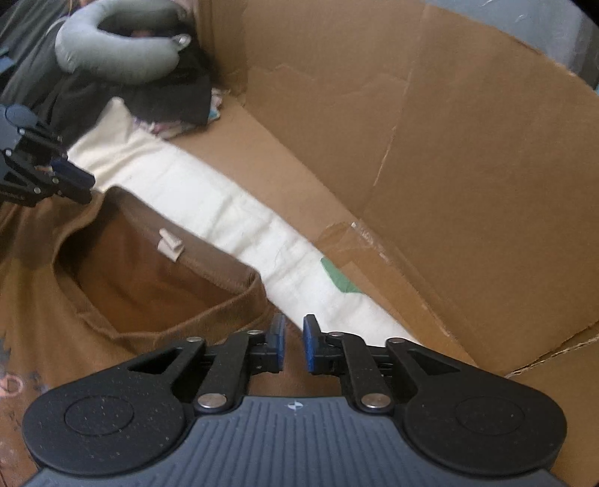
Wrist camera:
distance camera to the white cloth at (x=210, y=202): 257 millimetres
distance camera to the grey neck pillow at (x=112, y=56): 263 millimetres
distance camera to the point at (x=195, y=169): 288 millimetres
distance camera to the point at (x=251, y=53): 330 millimetres
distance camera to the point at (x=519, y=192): 121 millimetres
